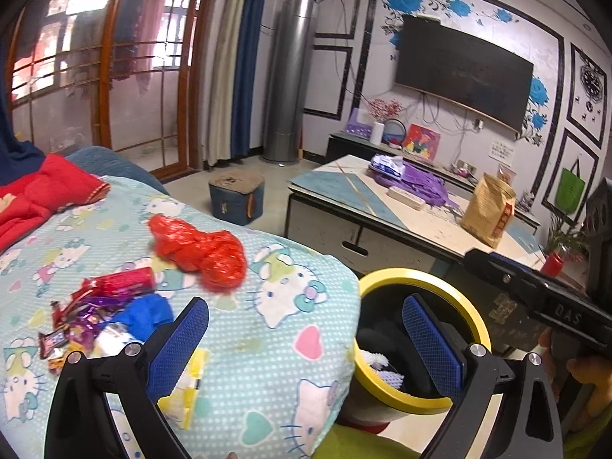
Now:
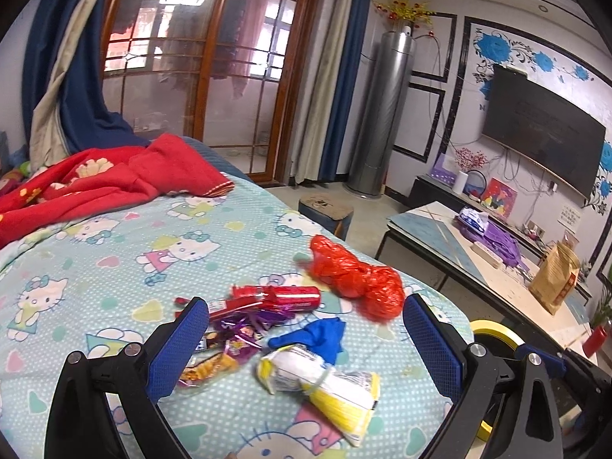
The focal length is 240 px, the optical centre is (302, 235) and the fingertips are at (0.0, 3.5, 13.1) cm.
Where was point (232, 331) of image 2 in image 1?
[80, 320]
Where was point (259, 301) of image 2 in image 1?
[90, 289]
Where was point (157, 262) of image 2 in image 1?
[45, 275]
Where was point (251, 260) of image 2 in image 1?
[112, 253]
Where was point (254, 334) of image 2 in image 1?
[99, 321]
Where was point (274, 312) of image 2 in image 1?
[109, 297]
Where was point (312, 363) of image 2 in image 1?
[115, 340]
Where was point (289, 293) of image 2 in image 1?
[122, 277]
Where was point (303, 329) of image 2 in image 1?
[125, 309]
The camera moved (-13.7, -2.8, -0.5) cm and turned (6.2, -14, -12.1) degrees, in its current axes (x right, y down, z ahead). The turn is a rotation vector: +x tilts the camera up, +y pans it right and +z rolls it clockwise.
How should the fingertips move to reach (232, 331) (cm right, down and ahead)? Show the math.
Same point in image 1: (80, 320)
Lens distortion: too large to triangulate
Depth ≈ 20.0 cm
Right of the camera ≈ -6.4 cm
Down from the camera ≈ 8.7 cm
Offset = (right, down, depth) - fingertips = (-6.4, 8.7, 20.0) - (0.0, 3.5, 13.1) = (-6.4, 5.2, 6.9) cm
Between the fingers? no
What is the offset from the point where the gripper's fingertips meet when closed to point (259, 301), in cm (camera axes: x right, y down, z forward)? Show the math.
Same point in image 1: (90, 289)
Lens distortion: too large to triangulate
Depth ≈ 21.3 cm
Right of the camera ≈ -3.9 cm
Down from the camera ≈ 6.1 cm
Offset = (right, down, depth) - fingertips = (-3.9, 6.1, 21.3) - (0.0, 3.5, 13.1) = (-3.9, 2.6, 8.2) cm
Between the fingers? no
